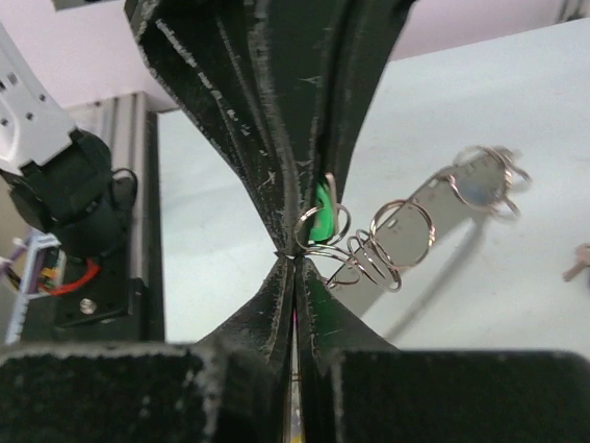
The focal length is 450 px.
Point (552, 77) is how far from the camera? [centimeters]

About 60.7 centimeters

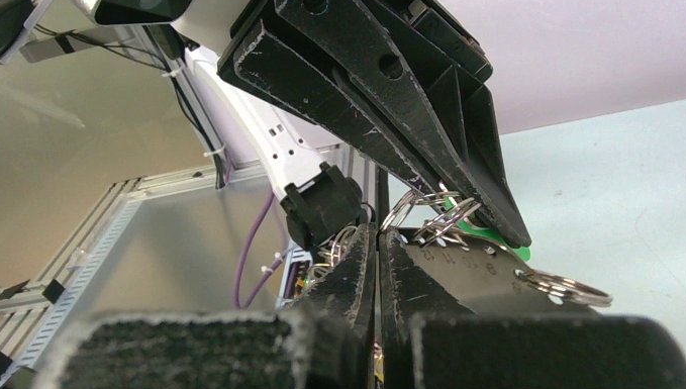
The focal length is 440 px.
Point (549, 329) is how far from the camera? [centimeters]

About 3.2 centimeters

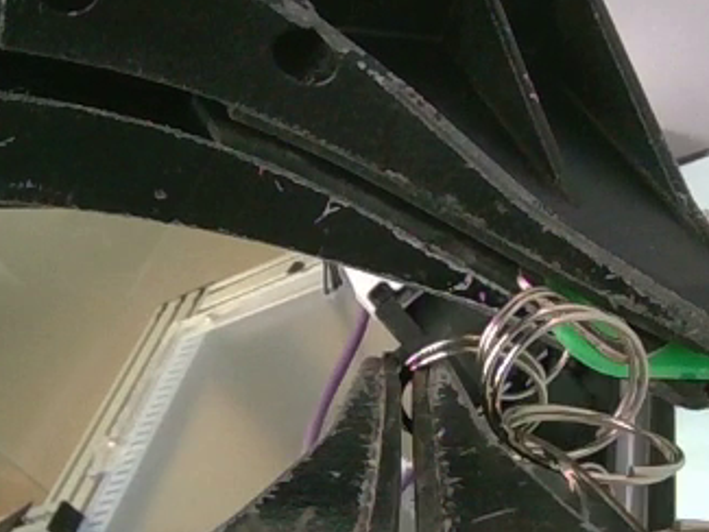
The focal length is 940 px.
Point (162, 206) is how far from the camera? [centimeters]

About 15.1 centimeters

